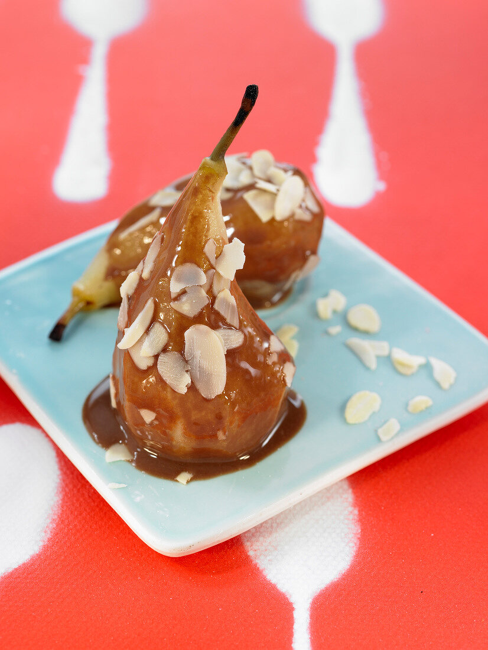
The estimated depth of the poached pear at (196, 335) from the camera is 35.2 centimeters.
The 3D distance between the poached pear at (196, 335) and the sliced almond at (205, 360) comes to 0.8 centimeters.
The 3D distance between point (229, 248) and the pear stem at (236, 123) comes to 3.8 centimeters.
The pear stem at (236, 123) lies at roughly 33.5 centimeters from the camera.
Comparing how far the sliced almond at (205, 360) and point (341, 365) are from the camera, the farther is point (341, 365).
The estimated distance from point (341, 365) to point (82, 523) is 10.9 centimeters.
